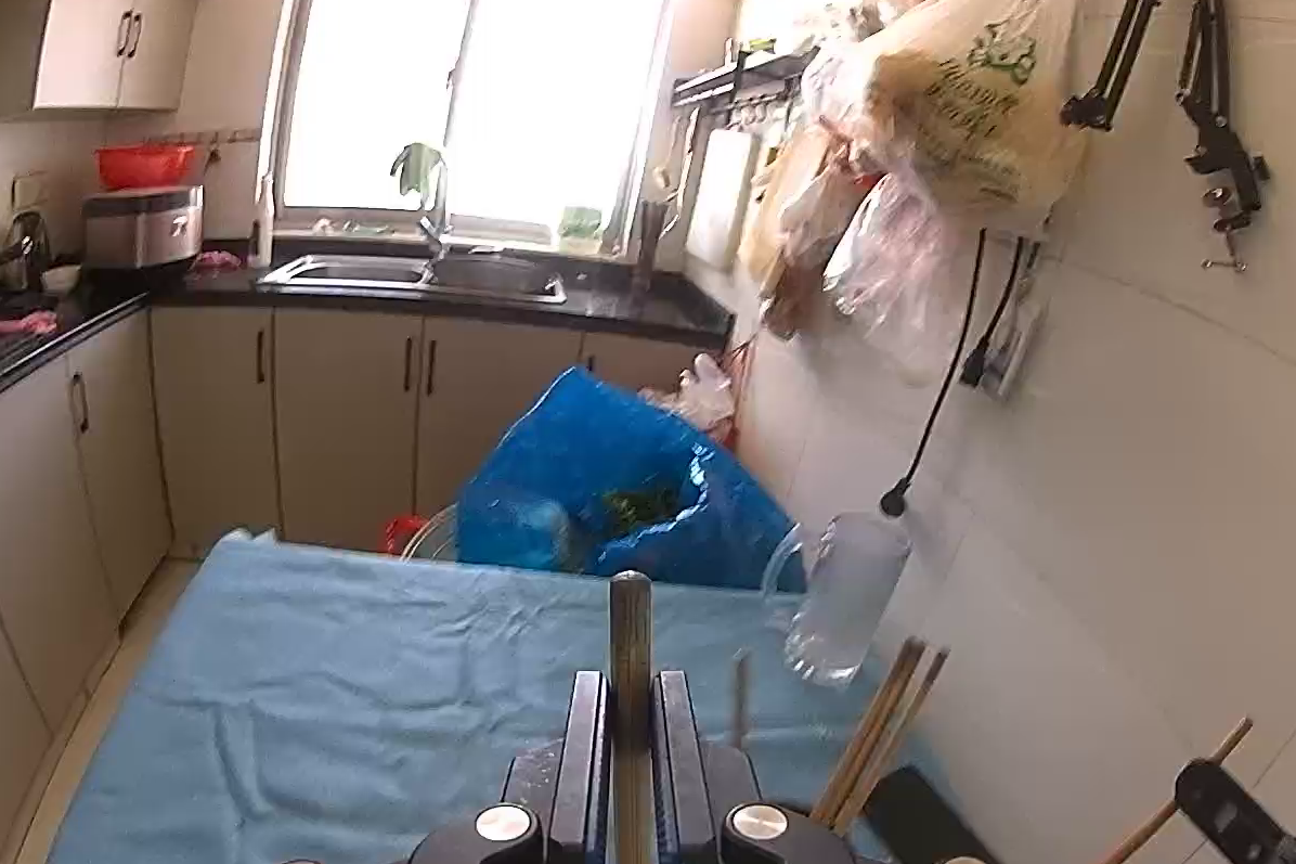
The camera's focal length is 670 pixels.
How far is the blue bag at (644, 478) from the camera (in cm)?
93.5
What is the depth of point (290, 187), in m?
1.743
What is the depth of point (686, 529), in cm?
77.2
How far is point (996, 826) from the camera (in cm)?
58.4
